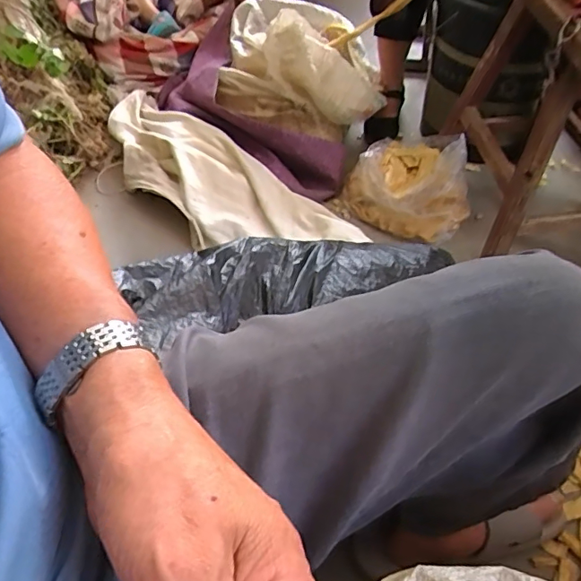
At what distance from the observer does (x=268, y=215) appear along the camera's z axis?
3.333 ft

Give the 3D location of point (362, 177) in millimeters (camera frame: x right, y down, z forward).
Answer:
(152, -237, 1072)

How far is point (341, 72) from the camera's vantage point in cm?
112.4

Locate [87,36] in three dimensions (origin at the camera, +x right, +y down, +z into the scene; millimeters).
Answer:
(-548, -686, 1372)

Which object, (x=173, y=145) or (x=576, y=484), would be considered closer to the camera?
(x=576, y=484)

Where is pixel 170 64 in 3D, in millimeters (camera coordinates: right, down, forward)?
(-328, -621, 1394)

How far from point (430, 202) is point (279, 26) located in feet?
1.641

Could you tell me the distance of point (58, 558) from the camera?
7.87 inches

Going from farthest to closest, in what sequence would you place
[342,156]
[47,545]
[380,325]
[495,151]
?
1. [342,156]
2. [495,151]
3. [380,325]
4. [47,545]

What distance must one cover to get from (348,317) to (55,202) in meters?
0.190

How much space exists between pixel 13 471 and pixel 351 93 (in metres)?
1.106

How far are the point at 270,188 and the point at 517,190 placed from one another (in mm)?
472

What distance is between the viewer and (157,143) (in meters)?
1.086

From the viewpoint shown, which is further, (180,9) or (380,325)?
(180,9)

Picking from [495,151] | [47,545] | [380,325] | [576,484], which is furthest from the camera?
[495,151]

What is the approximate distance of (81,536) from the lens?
0.703ft

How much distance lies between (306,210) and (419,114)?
1.471 feet

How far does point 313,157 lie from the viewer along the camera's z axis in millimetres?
1095

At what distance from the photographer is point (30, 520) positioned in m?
0.189

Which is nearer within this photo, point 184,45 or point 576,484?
point 576,484

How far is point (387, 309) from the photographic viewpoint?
0.334m

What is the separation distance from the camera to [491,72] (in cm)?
104.9

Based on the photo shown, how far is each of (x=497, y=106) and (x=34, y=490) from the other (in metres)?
1.185
